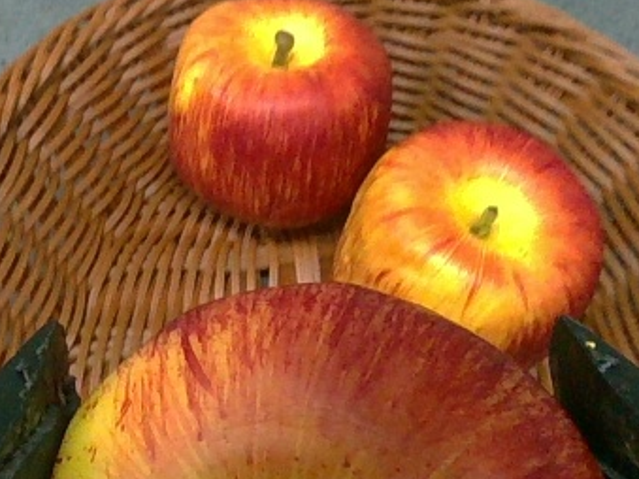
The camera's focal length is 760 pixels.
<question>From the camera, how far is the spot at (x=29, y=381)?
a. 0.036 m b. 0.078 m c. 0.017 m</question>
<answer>b</answer>
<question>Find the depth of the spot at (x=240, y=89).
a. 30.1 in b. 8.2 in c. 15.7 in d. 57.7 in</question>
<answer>b</answer>
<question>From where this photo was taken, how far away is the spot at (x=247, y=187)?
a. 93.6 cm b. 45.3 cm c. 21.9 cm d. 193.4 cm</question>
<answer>c</answer>
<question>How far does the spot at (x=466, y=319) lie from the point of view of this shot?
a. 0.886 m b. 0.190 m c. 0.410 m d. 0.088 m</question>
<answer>b</answer>
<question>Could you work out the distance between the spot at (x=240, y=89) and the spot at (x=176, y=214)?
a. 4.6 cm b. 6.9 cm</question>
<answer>b</answer>
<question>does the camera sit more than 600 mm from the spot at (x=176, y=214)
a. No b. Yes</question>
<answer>a</answer>
